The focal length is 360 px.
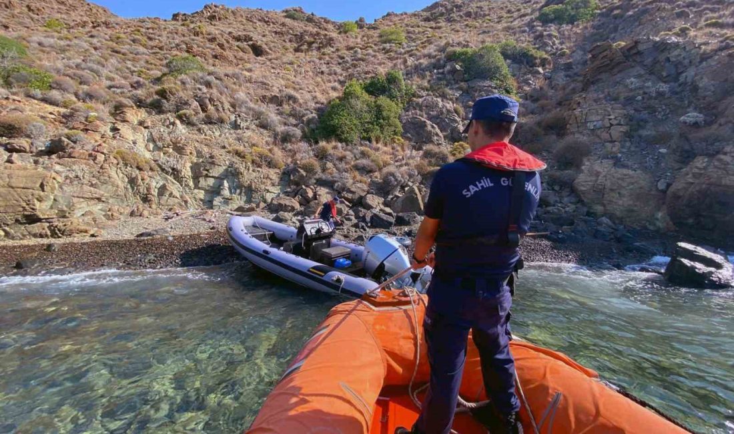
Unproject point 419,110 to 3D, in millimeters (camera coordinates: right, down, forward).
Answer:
(3030, -6156, 21031)

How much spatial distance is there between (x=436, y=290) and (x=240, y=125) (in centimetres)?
1703

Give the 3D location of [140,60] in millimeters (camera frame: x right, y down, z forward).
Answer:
(-13084, -9037, 21000)

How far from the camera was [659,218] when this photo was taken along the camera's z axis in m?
11.0

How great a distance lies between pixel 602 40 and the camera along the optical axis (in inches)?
934

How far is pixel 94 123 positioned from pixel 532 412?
15.6 m

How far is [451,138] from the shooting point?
19.6 metres

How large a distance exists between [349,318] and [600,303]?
5.61m

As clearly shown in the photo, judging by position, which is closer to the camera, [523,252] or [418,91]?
[523,252]

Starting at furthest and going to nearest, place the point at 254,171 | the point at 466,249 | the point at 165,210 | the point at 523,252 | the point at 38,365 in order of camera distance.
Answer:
the point at 254,171
the point at 165,210
the point at 523,252
the point at 38,365
the point at 466,249

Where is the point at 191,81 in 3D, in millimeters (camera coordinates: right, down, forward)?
(-8629, -6664, 17844)

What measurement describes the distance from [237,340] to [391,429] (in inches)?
120

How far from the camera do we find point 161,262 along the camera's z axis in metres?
8.23

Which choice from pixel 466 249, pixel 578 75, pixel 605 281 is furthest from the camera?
pixel 578 75

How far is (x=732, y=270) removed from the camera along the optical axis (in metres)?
8.02

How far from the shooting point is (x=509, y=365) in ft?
6.94

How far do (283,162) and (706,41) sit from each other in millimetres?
18927

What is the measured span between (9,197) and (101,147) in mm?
3524

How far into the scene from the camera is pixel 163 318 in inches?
217

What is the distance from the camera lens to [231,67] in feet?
78.6

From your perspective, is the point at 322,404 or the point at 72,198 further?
the point at 72,198

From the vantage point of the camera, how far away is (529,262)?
9141 mm
